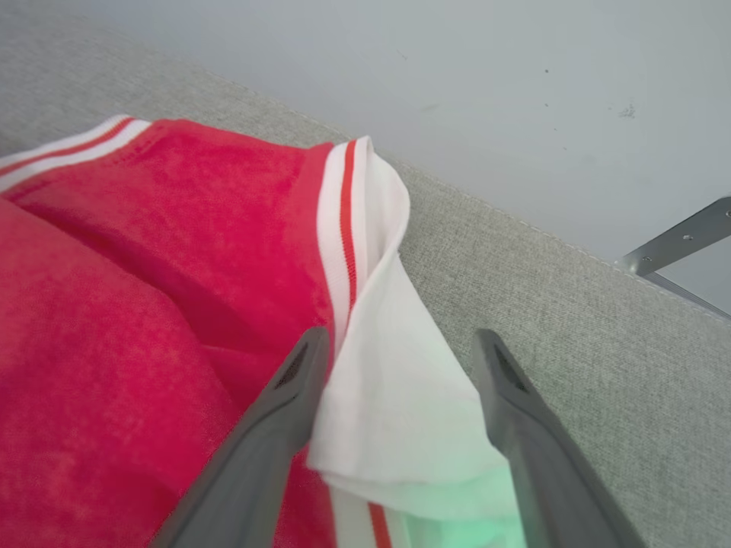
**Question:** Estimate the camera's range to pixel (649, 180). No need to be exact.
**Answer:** roughly 29 cm

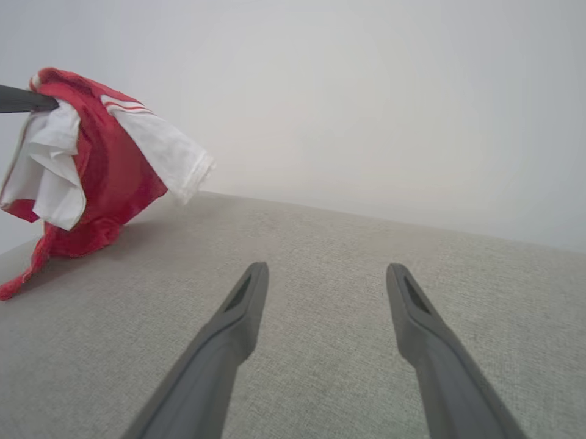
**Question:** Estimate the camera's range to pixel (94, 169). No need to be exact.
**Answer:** roughly 35 cm

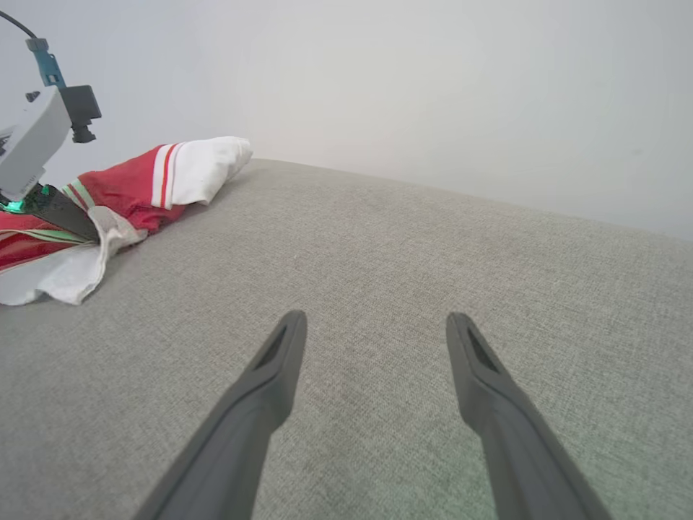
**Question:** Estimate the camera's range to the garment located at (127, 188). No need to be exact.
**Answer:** roughly 34 cm

